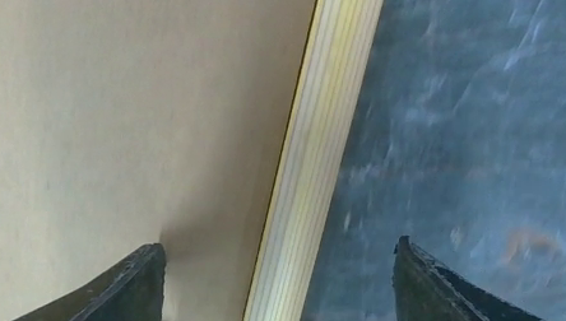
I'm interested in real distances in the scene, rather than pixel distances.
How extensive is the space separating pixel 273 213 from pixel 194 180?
0.025 m

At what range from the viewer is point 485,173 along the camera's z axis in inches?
6.24

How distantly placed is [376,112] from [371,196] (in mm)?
24

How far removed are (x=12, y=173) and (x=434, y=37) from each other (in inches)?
4.91

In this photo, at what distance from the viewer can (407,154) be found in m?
0.158

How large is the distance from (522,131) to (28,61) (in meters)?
0.138

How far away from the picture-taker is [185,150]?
157 mm

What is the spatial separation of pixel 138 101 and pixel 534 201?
117mm

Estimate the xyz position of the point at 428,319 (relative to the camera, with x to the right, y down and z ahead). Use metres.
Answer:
(0.030, 0.032, 0.110)

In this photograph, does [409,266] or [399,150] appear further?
[399,150]

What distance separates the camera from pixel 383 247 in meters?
0.163

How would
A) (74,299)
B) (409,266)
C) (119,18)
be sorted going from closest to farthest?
(74,299), (409,266), (119,18)

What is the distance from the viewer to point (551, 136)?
0.513 ft

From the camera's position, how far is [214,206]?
0.160 meters

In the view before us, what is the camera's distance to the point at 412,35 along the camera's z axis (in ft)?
0.497

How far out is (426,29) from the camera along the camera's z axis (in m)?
0.151

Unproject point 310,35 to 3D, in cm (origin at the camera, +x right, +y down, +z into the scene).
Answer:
(0.7, -3.3, 14.9)

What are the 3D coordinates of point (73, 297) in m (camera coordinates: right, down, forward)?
(-0.039, 0.026, 0.102)

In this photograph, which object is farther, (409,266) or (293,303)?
(293,303)

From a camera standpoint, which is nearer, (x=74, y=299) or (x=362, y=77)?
(x=74, y=299)

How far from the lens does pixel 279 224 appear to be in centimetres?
15.7

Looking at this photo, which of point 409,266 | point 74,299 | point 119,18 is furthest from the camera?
point 119,18

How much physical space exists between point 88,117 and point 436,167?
9.9cm
